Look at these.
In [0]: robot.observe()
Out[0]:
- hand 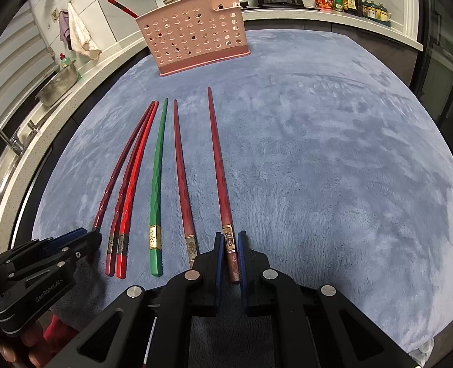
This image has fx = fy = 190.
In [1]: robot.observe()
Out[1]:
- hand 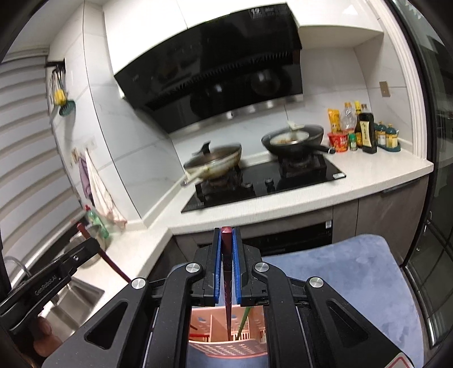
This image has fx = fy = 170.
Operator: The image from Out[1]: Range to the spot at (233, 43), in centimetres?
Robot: About 55.0 centimetres
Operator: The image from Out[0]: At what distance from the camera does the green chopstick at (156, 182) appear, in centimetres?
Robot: About 16.2 centimetres
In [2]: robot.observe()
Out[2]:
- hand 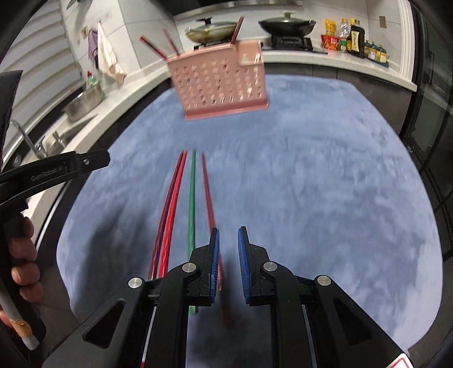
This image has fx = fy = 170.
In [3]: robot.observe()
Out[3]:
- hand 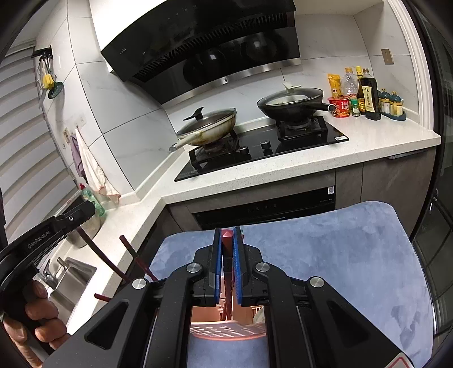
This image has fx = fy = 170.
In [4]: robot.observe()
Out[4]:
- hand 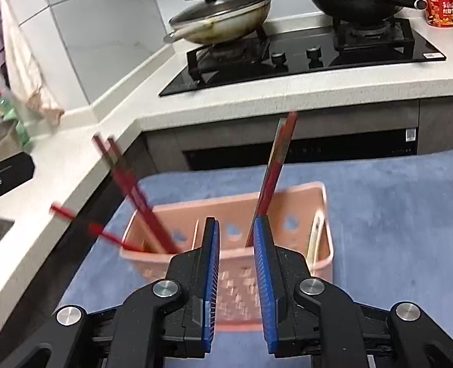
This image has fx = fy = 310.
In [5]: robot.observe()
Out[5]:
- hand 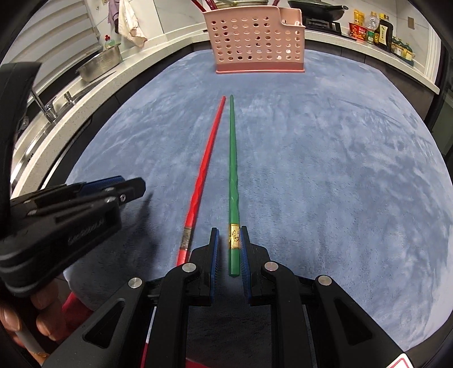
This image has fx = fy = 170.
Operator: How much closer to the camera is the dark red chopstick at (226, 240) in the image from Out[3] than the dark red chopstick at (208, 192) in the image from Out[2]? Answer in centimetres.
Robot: 11.8 centimetres
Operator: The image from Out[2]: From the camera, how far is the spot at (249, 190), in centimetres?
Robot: About 21.8 centimetres
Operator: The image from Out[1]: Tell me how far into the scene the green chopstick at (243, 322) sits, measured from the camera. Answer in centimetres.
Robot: About 22.9 centimetres
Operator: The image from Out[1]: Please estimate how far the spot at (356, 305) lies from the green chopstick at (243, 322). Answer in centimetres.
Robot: About 25.1 centimetres
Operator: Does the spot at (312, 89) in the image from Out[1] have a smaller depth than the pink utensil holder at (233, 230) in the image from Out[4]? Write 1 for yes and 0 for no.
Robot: 0
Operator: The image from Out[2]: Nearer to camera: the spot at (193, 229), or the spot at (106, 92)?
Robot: The spot at (193, 229)
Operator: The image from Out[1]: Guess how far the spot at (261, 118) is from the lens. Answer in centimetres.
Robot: About 101.5 centimetres
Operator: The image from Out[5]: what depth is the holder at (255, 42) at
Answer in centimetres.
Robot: About 23.4 centimetres
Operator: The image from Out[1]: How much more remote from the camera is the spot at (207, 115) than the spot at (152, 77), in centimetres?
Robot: About 31.7 centimetres
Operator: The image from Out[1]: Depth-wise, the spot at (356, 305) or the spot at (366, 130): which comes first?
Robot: The spot at (356, 305)
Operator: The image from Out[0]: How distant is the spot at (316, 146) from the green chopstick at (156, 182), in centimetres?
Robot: About 14.6 centimetres
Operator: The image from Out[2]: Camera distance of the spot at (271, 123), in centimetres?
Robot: About 29.6 centimetres
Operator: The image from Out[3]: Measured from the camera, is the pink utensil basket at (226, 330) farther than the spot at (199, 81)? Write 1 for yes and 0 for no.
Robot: 0
